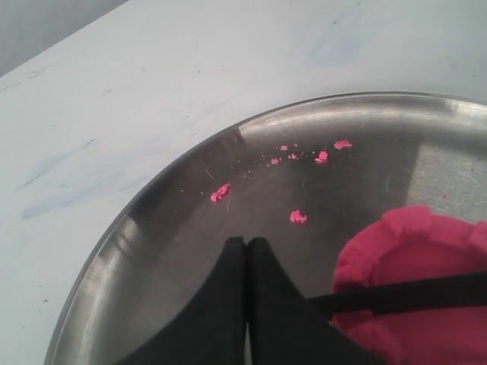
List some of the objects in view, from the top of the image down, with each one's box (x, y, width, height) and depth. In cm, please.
1. round metal tray: [46, 93, 441, 272]; 20.9 cm
2. pink dough crumb: [334, 140, 18, 10]; 22.0 cm
3. pink dough crumb: [315, 151, 13, 12]; 21.7 cm
4. pink dough crumb: [210, 183, 21, 19]; 21.2 cm
5. pink dough crumb: [289, 210, 18, 14]; 19.3 cm

